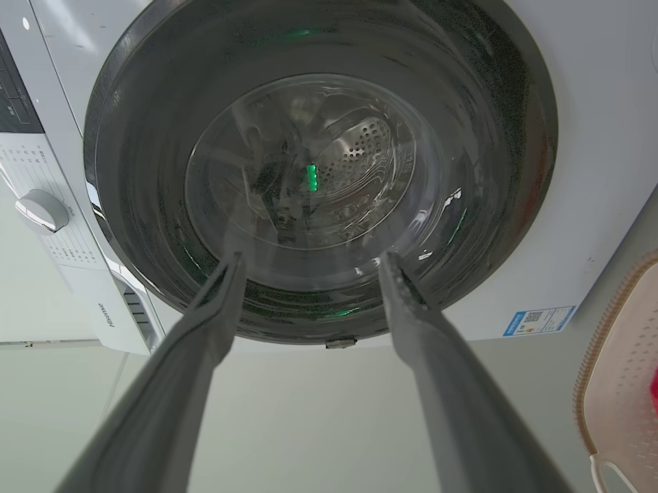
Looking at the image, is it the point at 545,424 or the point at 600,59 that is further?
the point at 545,424

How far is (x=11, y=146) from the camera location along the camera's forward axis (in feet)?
1.17

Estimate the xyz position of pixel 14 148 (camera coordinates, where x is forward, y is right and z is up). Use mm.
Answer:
(358, -365, 114)

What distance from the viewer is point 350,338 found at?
20.22 inches

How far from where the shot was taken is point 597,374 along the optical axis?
0.45 m

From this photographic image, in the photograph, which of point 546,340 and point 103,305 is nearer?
point 103,305

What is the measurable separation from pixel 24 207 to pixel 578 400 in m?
0.76

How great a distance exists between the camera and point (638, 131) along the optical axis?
421mm

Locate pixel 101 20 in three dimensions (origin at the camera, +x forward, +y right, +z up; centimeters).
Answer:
(29.7, -21.6, 21.5)

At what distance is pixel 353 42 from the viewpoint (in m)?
0.29

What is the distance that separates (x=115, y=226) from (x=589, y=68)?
0.55 meters

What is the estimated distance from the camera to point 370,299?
50.7 centimetres

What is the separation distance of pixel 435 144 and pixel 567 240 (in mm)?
285

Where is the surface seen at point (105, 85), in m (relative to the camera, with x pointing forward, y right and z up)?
(0.273, -0.192, 0.139)

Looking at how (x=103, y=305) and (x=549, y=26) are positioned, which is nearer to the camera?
(x=549, y=26)

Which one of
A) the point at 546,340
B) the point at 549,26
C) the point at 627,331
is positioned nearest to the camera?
the point at 549,26

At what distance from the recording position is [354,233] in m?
0.49

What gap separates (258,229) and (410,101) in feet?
0.82

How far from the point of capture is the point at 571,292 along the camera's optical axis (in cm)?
57.5

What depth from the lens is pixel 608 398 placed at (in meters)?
0.46

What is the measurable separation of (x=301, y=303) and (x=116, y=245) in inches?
10.21

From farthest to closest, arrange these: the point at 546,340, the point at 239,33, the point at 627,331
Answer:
the point at 546,340 > the point at 627,331 > the point at 239,33

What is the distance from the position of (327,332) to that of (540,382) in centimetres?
49.3
